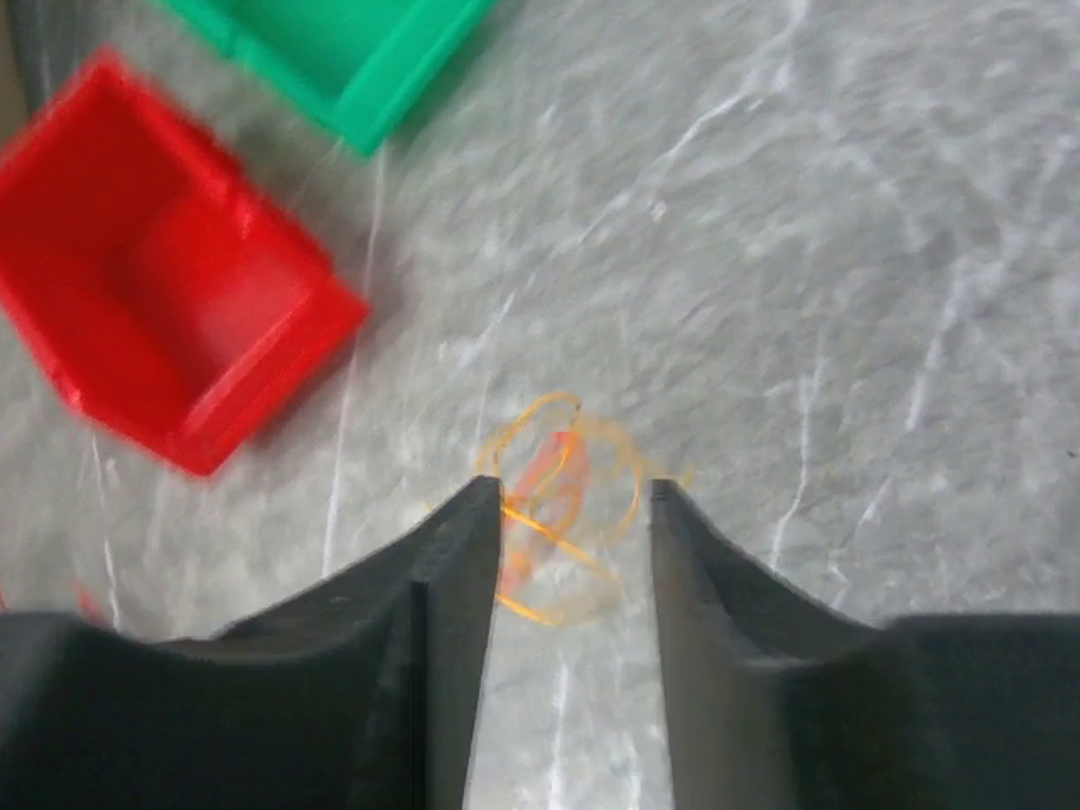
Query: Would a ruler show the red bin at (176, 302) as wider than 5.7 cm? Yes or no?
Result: yes
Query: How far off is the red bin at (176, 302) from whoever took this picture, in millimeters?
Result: ~411 mm
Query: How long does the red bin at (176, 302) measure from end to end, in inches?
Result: ~7.3 in
